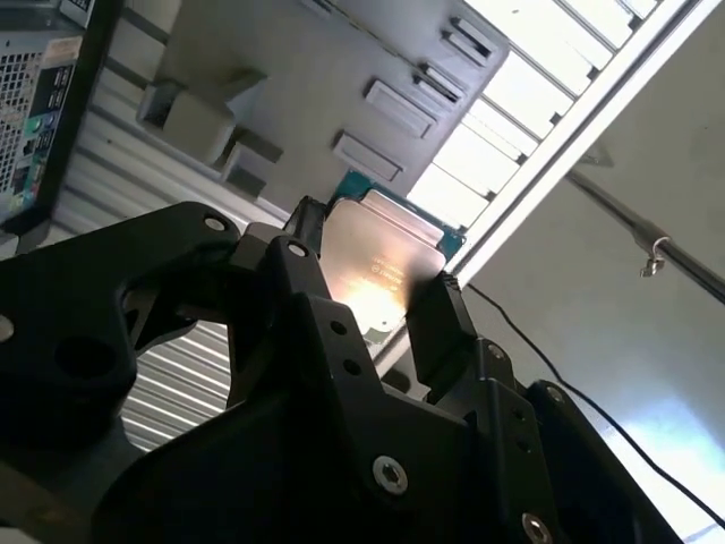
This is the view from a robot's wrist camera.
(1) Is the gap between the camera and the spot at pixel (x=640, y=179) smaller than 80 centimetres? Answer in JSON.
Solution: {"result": false}
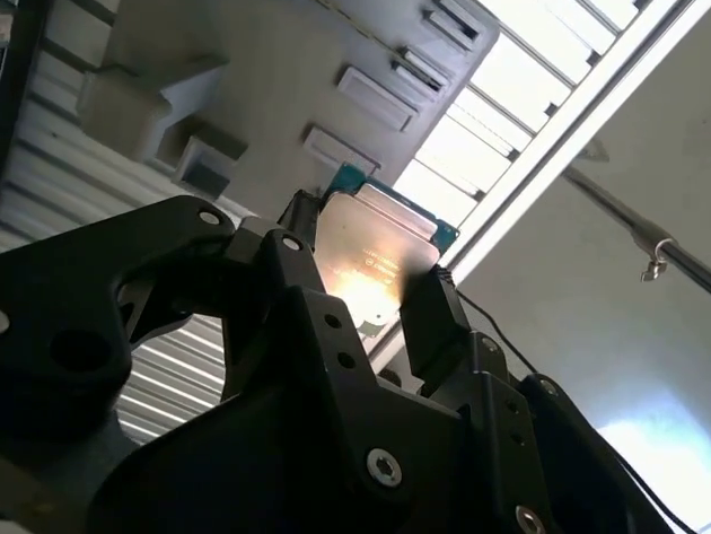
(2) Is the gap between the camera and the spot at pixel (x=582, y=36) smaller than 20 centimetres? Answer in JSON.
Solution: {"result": false}
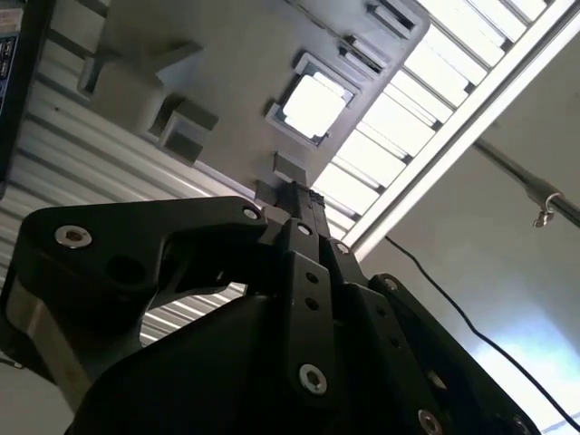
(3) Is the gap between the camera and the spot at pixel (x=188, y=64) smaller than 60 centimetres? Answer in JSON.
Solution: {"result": true}
